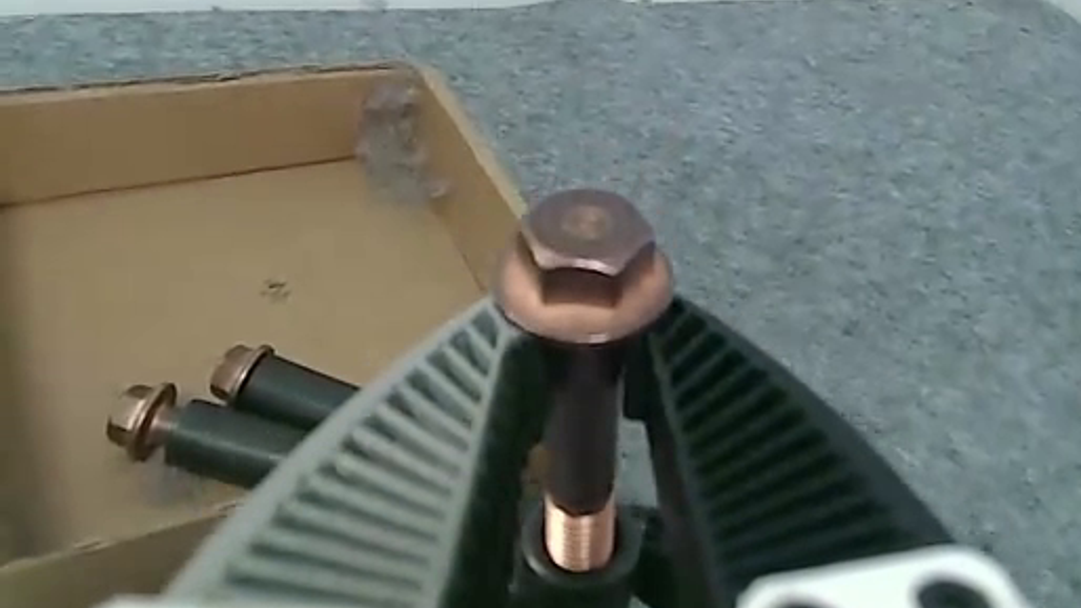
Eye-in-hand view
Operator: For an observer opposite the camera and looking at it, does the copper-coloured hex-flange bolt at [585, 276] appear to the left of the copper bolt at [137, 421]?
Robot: yes
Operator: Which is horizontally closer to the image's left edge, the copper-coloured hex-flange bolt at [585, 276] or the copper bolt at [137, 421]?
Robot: the copper bolt
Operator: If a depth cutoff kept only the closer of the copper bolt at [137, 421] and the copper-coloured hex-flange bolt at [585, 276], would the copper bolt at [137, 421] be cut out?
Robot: yes
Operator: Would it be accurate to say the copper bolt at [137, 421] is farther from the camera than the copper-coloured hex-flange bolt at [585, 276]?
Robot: yes
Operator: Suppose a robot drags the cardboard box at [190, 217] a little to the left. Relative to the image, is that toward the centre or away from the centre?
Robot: away from the centre
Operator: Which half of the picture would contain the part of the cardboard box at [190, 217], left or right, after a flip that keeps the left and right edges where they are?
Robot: left
